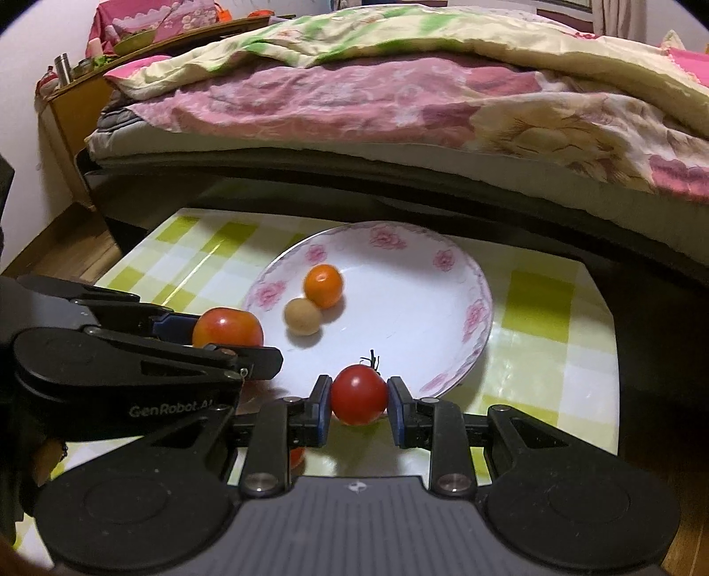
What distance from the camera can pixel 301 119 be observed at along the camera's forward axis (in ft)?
0.827

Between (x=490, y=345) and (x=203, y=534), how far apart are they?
230mm

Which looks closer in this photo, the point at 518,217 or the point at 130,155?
the point at 518,217

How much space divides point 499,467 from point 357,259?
0.242 meters

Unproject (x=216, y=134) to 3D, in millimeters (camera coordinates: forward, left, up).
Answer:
(321, 163, 201)

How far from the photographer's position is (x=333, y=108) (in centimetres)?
25.0

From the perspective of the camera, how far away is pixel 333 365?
23.7 cm

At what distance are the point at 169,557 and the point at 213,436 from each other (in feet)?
0.132

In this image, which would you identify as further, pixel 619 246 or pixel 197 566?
pixel 619 246

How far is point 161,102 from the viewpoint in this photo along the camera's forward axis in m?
0.395

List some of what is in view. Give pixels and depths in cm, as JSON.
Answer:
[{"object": "large tomato", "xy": [227, 328], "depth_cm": 17.3}, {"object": "small red cherry tomato", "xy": [359, 393], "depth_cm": 13.6}]

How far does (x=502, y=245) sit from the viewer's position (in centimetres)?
26.0

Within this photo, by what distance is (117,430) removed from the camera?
0.075 meters

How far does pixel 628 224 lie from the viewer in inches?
7.52

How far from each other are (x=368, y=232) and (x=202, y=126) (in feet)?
0.804

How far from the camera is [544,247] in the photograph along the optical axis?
24.7 centimetres

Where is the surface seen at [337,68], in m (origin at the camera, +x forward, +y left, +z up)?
(0.272, 0.019, 0.243)

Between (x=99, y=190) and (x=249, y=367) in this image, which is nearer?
(x=249, y=367)
